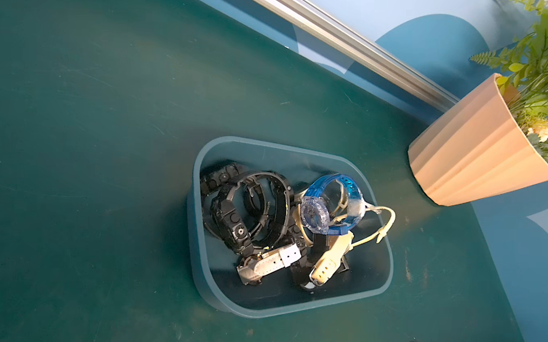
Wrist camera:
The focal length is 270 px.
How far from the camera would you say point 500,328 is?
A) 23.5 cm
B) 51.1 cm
B) 51.1 cm
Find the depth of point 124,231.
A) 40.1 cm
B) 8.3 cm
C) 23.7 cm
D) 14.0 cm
C) 23.7 cm
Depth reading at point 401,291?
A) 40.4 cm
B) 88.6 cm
A) 40.4 cm
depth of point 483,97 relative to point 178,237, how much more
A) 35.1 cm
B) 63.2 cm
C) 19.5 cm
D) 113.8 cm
C) 19.5 cm
